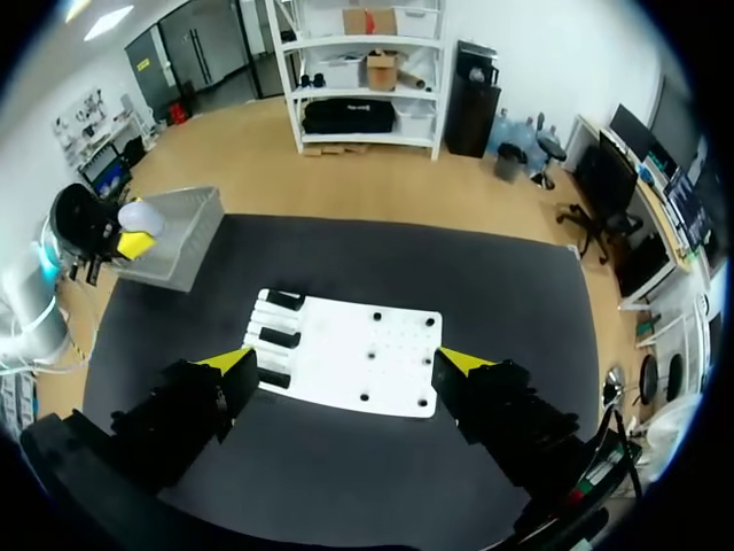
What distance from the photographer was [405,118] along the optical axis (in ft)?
5.151

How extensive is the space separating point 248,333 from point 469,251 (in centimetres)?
41.3

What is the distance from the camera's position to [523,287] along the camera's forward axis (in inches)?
14.59

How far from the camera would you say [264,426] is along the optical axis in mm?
282

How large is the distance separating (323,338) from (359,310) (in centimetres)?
6.8

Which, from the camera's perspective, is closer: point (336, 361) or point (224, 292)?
point (336, 361)

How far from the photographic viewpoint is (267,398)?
30.5 centimetres

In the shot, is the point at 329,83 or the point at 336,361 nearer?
the point at 336,361

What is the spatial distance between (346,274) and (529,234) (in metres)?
1.571

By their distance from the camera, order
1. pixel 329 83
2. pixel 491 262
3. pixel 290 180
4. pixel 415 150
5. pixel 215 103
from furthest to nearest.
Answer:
pixel 215 103 → pixel 415 150 → pixel 290 180 → pixel 329 83 → pixel 491 262

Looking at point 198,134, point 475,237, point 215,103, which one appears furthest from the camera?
point 215,103

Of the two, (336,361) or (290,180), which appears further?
(290,180)

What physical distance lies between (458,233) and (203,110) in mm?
4876

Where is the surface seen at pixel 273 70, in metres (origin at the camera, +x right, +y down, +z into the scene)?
(-1.192, -2.948, 2.603)

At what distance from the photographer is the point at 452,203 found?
1.520 meters

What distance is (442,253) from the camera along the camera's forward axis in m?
0.420

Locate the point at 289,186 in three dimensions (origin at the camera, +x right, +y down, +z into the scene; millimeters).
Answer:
(-474, -604, 1706)

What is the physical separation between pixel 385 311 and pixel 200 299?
0.346 m

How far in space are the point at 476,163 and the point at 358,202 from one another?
115.8 cm

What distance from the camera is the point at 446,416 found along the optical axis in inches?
10.88

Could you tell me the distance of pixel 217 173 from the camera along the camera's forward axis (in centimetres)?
192.6

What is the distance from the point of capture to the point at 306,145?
1945mm

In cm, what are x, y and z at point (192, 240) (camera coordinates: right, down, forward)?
(-31.5, -5.2, 39.8)
